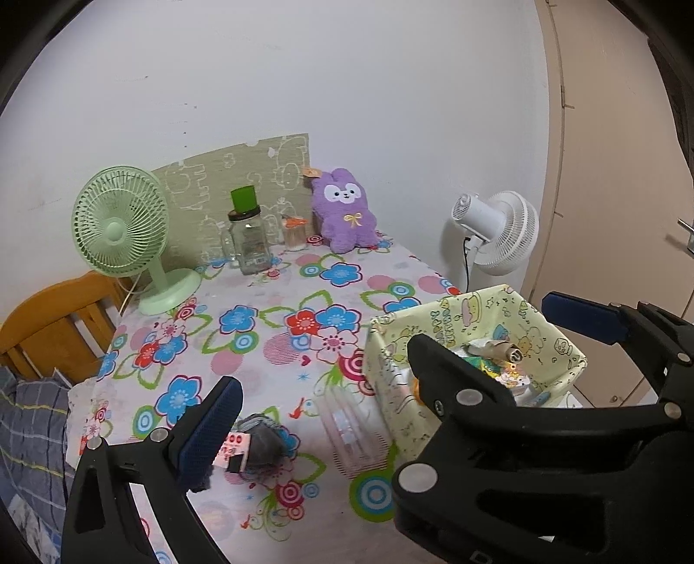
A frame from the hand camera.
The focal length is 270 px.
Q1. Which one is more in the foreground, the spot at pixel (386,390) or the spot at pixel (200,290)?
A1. the spot at pixel (386,390)

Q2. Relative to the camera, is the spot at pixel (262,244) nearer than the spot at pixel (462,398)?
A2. no

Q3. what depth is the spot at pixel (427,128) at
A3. 649 mm

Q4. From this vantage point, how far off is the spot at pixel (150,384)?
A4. 316 mm

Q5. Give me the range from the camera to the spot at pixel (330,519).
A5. 187 mm

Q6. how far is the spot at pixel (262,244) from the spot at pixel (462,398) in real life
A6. 541 mm

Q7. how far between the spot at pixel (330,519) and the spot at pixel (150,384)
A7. 328 mm

